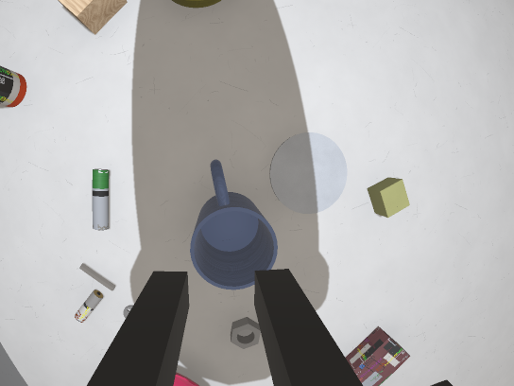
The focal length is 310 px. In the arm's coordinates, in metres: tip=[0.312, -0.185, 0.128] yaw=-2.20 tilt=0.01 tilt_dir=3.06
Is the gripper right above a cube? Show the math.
Cube: at (388, 197)
Where the gripper would land: (218, 203)
Gap right in the picture ≈ 0.183 m
Gap up in the picture ≈ 0.002 m
Picture right, in the arm's axes = (cos(yaw), sin(yaw)) = (cos(-2.20), sin(-2.20)) = (-0.589, -0.808)
Picture up, in the arm's axes = (-sin(yaw), cos(yaw)) = (0.808, -0.589)
Move = gap right × picture right + gap up × picture up = 0.183 × (-0.589, -0.808) + 0.002 × (0.808, -0.589) = (-0.106, -0.149) m
Goal = tip + move = (0.312, -0.185) + (-0.106, -0.149) = (0.206, -0.334) m
Distance to move = √((-0.106)² + (-0.149)²) = 0.183 m
Lined up (within 0.02 m)? 0.183 ≥ 0.02, so no
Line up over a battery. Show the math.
Battery: at (100, 199)
Where the gripper would land: (218, 203)
Gap right in the picture ≈ -0.124 m
Gap up in the picture ≈ 0.007 m
Picture right, in the arm's axes = (cos(yaw), sin(yaw)) = (cos(-2.20), sin(-2.20)) = (-0.589, -0.808)
Picture up, in the arm's axes = (-sin(yaw), cos(yaw)) = (0.808, -0.589)
Move = gap right × picture right + gap up × picture up = -0.124 × (-0.589, -0.808) + 0.007 × (0.808, -0.589) = (0.079, 0.096) m
Goal = tip + move = (0.312, -0.185) + (0.079, 0.096) = (0.391, -0.089) m
Distance to move = √(0.079² + 0.096²) = 0.124 m
Lined up before moving (within 0.02 m)? 0.124 ≥ 0.02, so no
